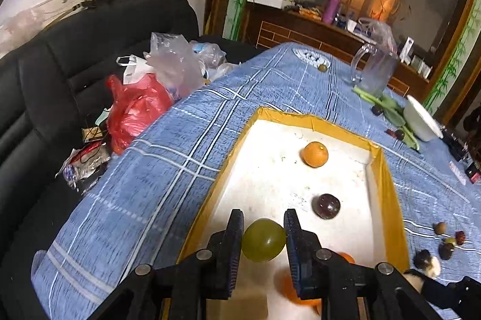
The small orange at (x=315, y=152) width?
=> 3.1 centimetres
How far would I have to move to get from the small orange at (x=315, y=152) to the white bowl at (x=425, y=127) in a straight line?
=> 36.6 centimetres
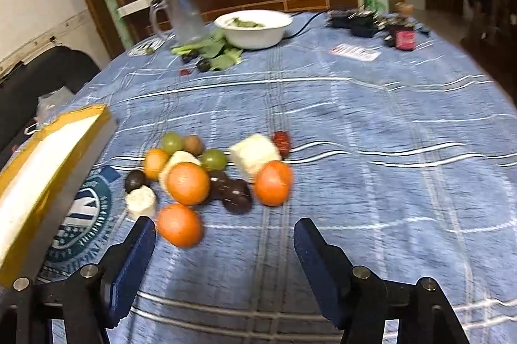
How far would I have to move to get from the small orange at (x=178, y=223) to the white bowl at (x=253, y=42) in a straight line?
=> 37.5 centimetres
